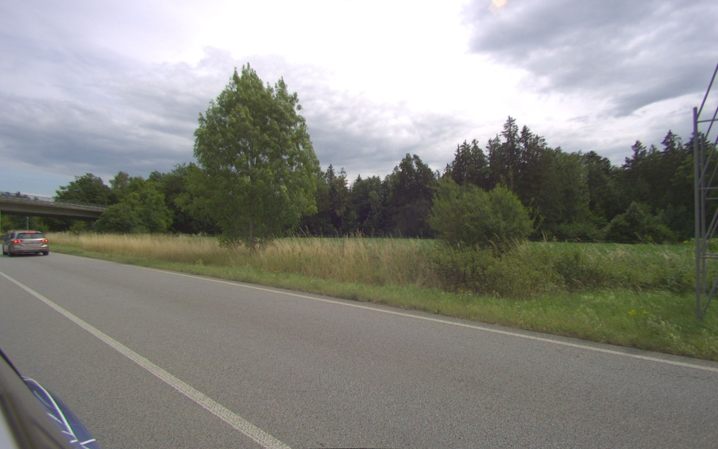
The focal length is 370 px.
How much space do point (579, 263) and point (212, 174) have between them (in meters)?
17.1

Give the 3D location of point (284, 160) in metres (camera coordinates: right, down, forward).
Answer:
(-3.69, -3.24, 19.80)

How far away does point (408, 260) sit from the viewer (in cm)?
1107

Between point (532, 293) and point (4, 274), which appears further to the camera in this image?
point (4, 274)

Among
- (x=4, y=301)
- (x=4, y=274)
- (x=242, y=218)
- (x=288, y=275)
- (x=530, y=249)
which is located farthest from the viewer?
(x=242, y=218)

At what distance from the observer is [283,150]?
18371 mm

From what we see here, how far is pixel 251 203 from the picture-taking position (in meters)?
18.6

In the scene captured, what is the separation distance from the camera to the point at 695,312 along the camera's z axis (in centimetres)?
600

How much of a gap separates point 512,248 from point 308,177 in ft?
38.4

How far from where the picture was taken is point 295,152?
58.9ft

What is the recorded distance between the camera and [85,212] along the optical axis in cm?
7958

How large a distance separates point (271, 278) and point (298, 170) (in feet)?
37.0

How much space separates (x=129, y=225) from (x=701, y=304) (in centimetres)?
8745

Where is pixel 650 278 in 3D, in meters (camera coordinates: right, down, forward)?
(6.88, 1.23, 8.64)

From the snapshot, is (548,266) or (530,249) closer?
(548,266)

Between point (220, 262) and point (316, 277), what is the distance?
611 cm

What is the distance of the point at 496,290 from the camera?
8.72 metres

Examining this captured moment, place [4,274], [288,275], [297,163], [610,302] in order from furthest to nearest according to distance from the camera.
[297,163] > [4,274] > [288,275] > [610,302]

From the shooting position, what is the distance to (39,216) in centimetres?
7545

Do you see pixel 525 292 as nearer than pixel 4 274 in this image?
Yes

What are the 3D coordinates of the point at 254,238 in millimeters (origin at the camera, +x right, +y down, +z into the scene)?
(-5028, 777, 18908)

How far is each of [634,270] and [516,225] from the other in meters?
2.75

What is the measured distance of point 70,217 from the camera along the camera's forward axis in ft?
261
